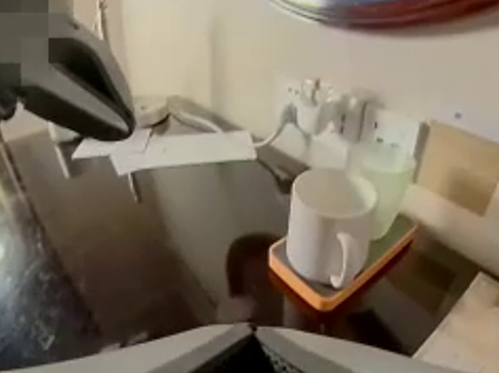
Q1. What's the white mug at column 331, row 201's width?
A1. 7.4 centimeters

Q2. Could you estimate how far the white mug at column 331, row 201 is from the camera?
A2. 33.7 centimeters

Q3. What is the true length of the white mug at column 331, row 201, not its size in pixels?
A3. 11.8 centimeters

Q4. I'm wondering how far the small orange tray at column 314, row 293 is from the white mug at column 331, row 201.
A4. 9.9 centimeters

